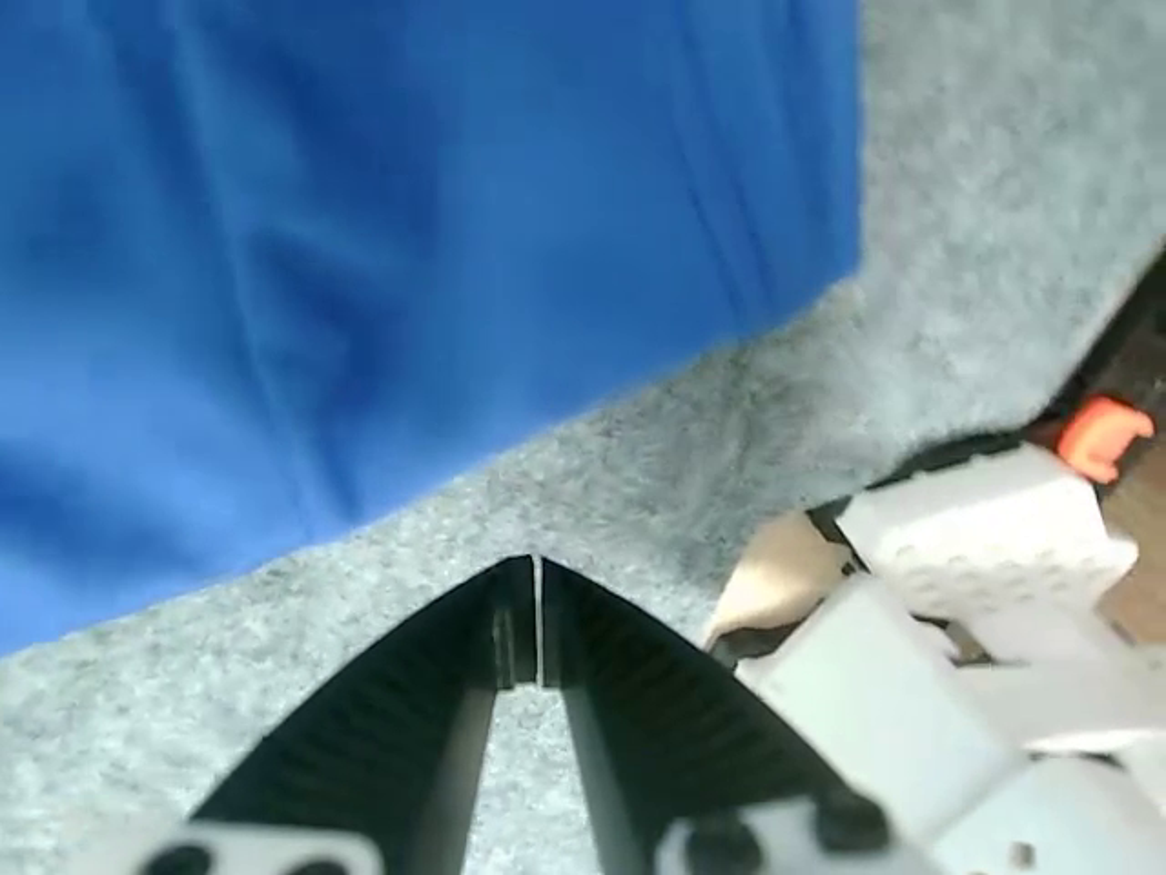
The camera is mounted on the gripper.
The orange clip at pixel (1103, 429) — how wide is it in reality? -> Side to side, the width of the orange clip at pixel (1103, 429) is about 1.9 cm.
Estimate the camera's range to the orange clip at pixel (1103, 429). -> Measured from the camera, the orange clip at pixel (1103, 429) is 20.2 cm away.
